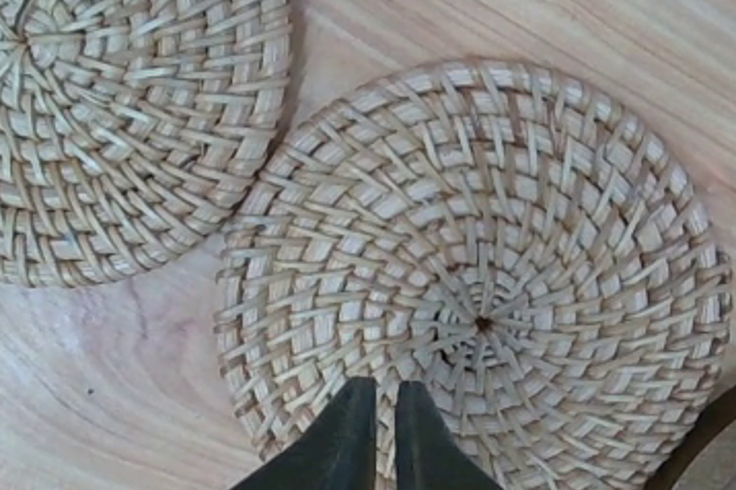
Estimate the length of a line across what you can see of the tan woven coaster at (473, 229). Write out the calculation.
Physical span ≈ 10.6 cm
Edges: (224, 286), (729, 303)
Apparent span = √((729 - 224)² + (303 - 286)²) = 505 px
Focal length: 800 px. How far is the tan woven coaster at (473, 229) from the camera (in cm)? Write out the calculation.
Depth = focal length · physical span / apparent span = 800 · 10.6 / 505 = 16.8 cm
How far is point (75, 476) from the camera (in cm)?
17.7
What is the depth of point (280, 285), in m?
0.165
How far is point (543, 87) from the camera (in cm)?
15.8
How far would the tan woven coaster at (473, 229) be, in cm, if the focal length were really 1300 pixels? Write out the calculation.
Depth = focal length · physical span / apparent span = 1300 · 10.6 / 505 = 27.3 cm
